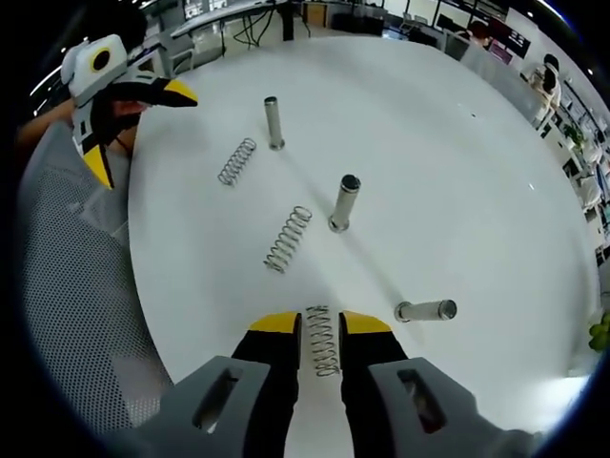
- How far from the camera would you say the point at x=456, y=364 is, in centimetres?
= 10.9
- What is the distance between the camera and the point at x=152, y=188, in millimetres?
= 176
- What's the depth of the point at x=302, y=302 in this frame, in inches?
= 5.3
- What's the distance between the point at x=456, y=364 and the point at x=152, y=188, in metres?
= 0.353
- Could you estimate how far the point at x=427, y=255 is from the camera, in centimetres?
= 15.1
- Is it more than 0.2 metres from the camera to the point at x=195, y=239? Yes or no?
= no
